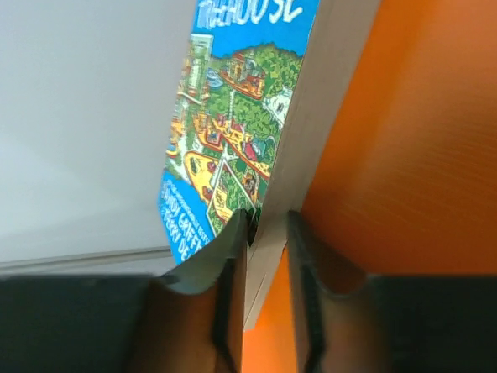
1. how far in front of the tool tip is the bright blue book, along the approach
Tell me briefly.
Something like 0.062 meters.
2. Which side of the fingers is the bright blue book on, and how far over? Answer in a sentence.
That's 0.005 meters left.
